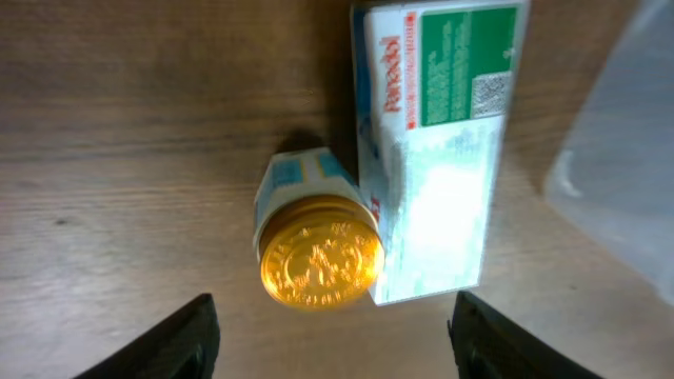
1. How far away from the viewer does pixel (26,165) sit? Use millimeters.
It's 124 mm away.
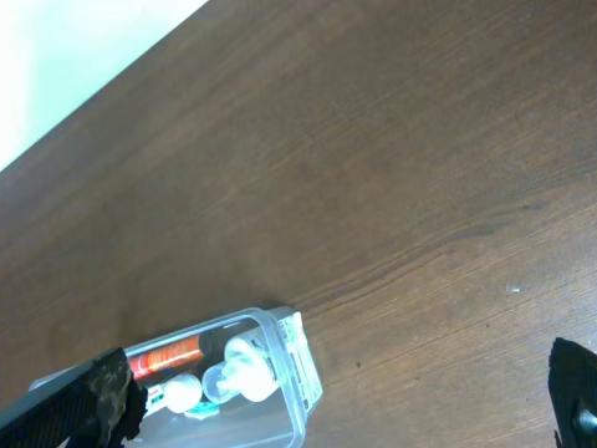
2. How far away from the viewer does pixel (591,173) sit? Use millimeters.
It's 359 mm away.
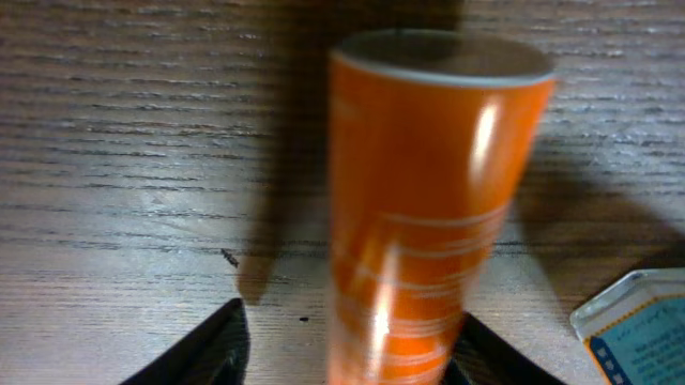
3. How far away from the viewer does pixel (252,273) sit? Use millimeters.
It's 92 mm away.
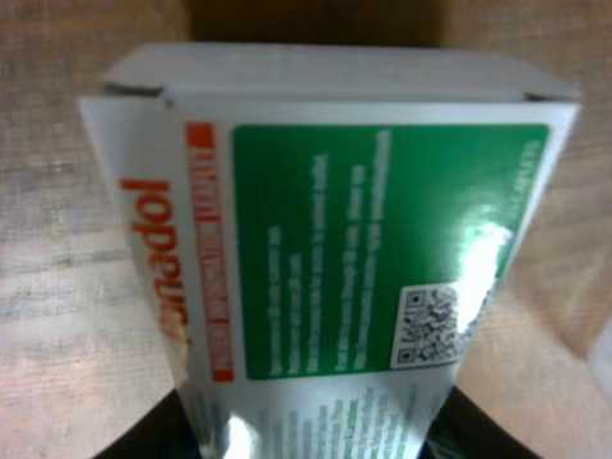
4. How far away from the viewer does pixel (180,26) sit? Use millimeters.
It's 63 mm away.
